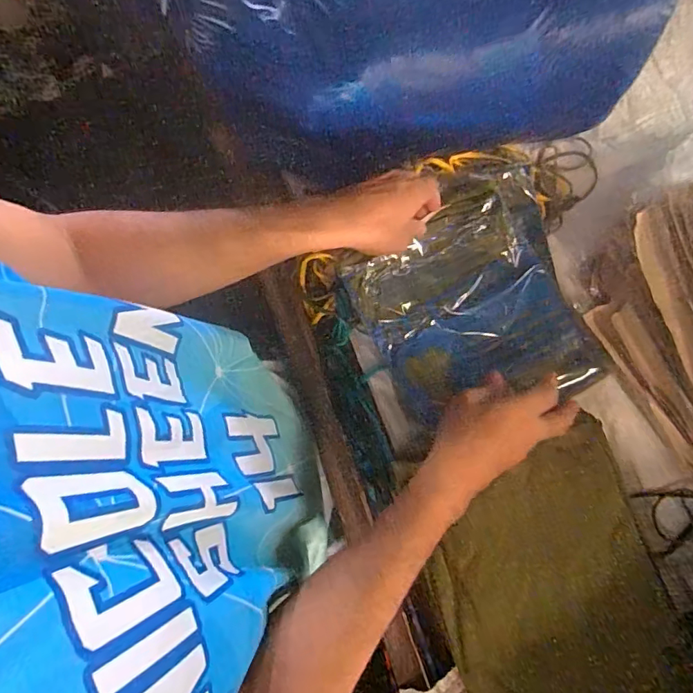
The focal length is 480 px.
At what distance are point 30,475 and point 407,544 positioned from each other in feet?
0.919

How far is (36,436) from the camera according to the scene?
0.226 metres

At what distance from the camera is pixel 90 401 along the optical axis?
0.260 meters

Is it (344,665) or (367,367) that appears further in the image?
(367,367)

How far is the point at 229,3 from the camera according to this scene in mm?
414

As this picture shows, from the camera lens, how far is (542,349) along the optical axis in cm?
53.1

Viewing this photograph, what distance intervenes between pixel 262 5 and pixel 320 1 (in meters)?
0.051

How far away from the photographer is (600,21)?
0.409 m

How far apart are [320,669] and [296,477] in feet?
0.492

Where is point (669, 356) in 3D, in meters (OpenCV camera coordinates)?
(0.350, 0.010, 0.503)

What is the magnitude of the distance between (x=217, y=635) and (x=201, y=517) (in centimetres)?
6.6

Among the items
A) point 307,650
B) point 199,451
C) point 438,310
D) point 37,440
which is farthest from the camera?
point 438,310

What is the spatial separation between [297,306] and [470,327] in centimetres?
21.4

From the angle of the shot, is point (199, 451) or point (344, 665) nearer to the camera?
point (199, 451)

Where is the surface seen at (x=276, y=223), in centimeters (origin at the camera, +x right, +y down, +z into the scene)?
(-6.1, -10.8, 42.0)

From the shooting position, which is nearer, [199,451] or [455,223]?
[199,451]

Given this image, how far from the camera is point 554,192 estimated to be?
1.866ft

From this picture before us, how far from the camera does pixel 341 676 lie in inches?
14.92

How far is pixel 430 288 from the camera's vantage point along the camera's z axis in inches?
20.73

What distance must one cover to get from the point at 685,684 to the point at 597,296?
1.261 feet

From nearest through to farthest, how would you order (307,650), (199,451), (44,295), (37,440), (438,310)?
1. (37,440)
2. (44,295)
3. (199,451)
4. (307,650)
5. (438,310)

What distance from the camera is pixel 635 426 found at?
537 mm

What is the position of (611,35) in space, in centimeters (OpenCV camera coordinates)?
(24.4, -28.7, 41.7)
